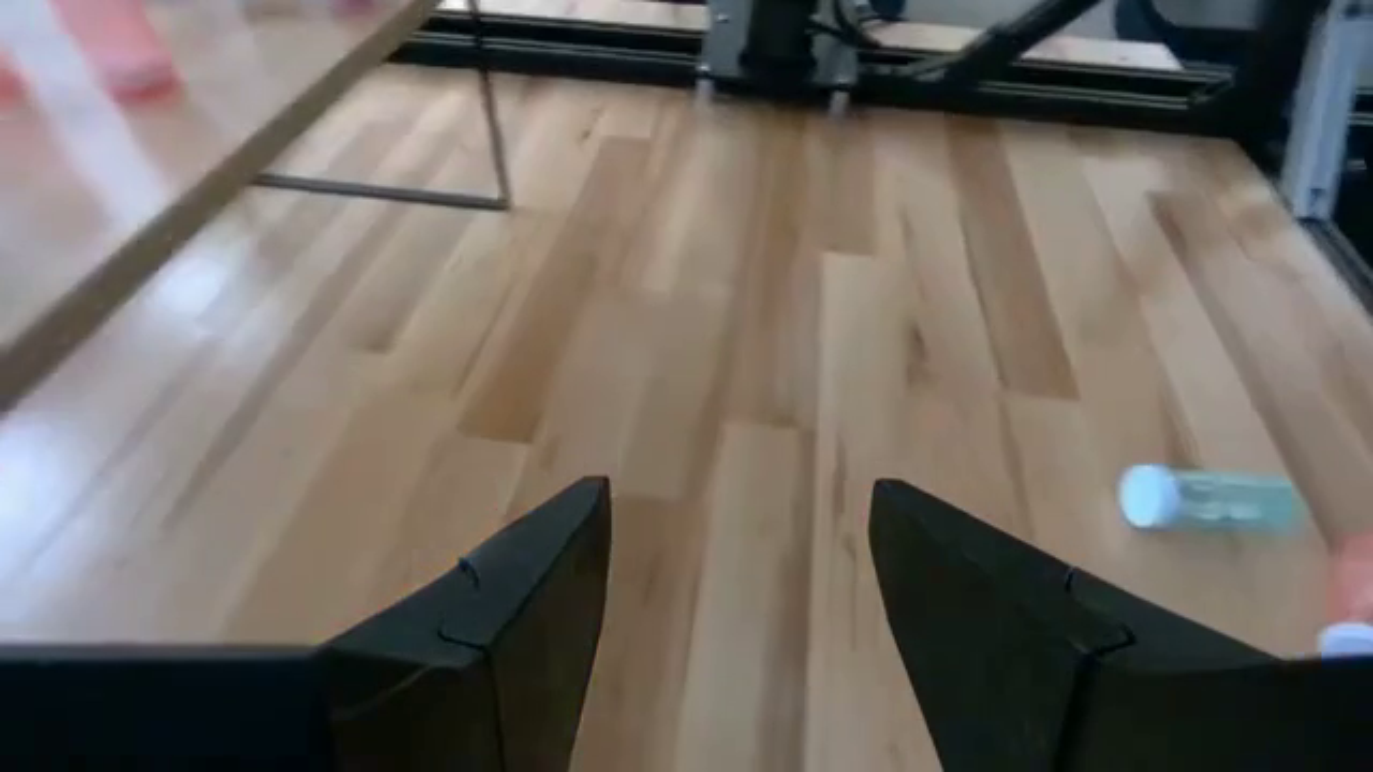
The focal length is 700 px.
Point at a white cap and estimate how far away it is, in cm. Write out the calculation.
Pixel: (1150, 492)
Endpoints: (1149, 466), (1149, 526)
Size in pixels = 526 - 466 = 60 px
True size: about 2.6 cm
Depth = focal length * true size / size in pixels = 700 * 2.6 / 60 = 30.3 cm
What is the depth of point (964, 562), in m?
0.079
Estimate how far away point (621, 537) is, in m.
0.296
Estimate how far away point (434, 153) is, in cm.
50.1
